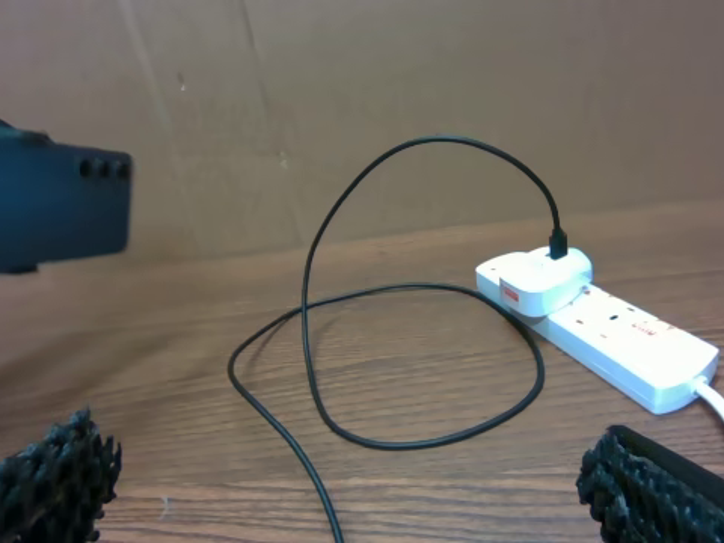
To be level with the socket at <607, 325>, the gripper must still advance 23.3 cm.
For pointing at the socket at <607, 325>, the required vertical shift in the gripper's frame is down.
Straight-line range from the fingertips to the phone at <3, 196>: 28.3 cm.
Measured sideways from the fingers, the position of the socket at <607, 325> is 17.6 cm right.
